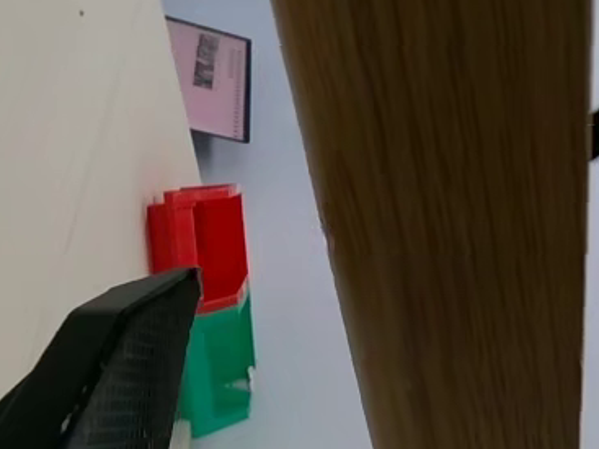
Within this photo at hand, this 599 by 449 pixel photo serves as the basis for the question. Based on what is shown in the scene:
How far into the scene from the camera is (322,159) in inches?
3.14

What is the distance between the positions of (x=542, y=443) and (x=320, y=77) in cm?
6.7

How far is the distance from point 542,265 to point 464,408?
0.090ft

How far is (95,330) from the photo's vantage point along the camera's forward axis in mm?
74

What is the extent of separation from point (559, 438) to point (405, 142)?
0.055m

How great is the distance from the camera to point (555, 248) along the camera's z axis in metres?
0.080

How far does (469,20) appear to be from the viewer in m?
0.068

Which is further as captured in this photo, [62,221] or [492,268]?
[62,221]

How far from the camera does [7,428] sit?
63 mm

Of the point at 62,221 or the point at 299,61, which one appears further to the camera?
the point at 62,221

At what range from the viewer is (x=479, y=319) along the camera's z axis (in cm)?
8.7

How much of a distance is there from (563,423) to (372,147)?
54 millimetres

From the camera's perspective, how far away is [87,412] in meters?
0.064

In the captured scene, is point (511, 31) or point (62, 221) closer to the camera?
point (511, 31)

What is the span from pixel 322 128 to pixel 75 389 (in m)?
0.039

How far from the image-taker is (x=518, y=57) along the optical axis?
0.069 metres

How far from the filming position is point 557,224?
0.259 ft

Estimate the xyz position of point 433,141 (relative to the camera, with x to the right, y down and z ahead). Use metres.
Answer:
(0.016, -0.010, 0.075)

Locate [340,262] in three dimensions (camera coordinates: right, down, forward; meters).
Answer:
(0.006, 0.005, 0.086)

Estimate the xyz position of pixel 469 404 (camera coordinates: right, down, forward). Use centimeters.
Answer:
(2.6, 2.7, 9.5)

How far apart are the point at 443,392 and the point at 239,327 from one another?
58.9cm
